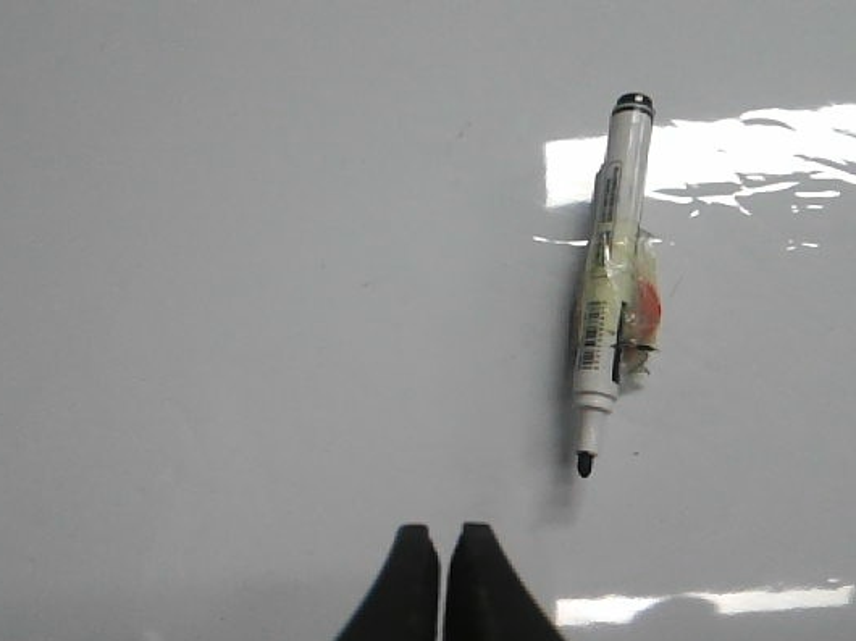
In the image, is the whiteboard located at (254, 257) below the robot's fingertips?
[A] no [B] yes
[A]
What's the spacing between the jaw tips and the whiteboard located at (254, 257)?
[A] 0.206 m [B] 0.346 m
[A]
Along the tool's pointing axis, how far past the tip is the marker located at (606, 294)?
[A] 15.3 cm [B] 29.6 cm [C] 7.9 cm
[A]
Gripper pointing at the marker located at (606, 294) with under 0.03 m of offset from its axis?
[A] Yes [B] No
[B]
